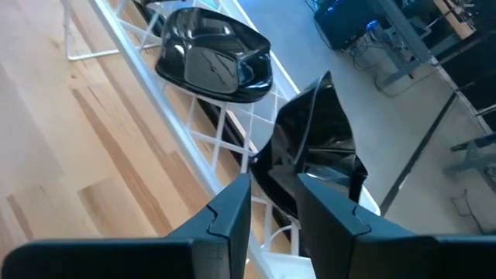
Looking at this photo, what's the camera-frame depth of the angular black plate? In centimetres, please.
16 cm, roughly.
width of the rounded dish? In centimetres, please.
Around 9 cm, I'd say.
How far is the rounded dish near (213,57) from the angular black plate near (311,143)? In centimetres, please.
Best guess: 10 cm.
